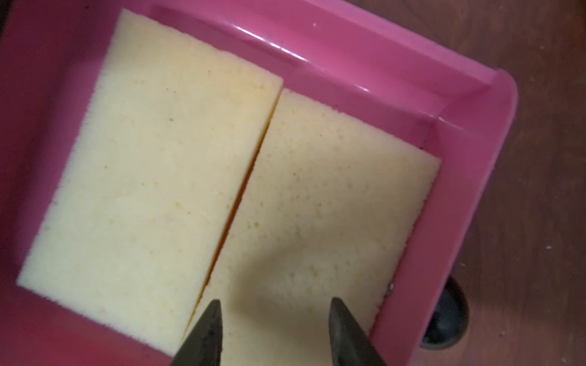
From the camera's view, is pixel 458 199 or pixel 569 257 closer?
pixel 458 199

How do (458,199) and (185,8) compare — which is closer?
(458,199)

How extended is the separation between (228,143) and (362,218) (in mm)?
60

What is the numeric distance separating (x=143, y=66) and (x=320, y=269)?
0.343ft

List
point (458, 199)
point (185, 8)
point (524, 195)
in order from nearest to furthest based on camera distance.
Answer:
point (458, 199) → point (185, 8) → point (524, 195)

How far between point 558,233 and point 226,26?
0.606 ft

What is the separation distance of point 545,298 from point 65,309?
0.746ft

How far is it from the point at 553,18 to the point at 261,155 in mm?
166

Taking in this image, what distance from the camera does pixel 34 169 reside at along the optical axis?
0.111 metres

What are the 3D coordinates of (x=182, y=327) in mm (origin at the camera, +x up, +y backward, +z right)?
(-53, -101, -44)

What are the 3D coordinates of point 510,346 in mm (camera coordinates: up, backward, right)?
(-73, -135, 105)

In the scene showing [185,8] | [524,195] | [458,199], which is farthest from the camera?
[524,195]

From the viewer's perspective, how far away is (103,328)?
0.118 m

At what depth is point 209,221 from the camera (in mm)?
101

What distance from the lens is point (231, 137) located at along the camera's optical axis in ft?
0.330

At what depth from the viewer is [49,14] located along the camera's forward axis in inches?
3.74

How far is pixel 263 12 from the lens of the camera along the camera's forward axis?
0.105 m

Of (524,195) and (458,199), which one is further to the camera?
(524,195)

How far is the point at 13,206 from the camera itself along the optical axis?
110 millimetres

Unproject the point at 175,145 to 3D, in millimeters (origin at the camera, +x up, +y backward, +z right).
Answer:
(14, -100, -48)

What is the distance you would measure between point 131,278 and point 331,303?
0.079 metres

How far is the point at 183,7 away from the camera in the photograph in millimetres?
115

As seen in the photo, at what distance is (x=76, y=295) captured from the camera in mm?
100
